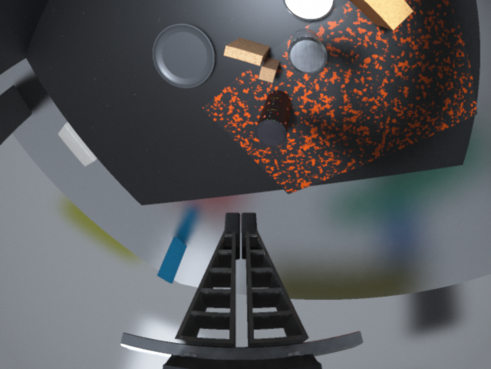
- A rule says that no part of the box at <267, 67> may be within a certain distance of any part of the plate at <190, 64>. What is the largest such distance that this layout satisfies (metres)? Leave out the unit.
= 0.101
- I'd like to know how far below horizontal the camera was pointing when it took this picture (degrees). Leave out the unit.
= 40
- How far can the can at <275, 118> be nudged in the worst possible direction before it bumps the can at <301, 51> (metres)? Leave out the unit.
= 0.089
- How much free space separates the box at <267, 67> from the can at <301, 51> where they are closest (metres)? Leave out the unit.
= 0.037
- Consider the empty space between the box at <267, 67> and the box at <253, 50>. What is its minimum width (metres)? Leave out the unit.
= 0.006
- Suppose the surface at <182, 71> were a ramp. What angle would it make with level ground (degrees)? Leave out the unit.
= 0
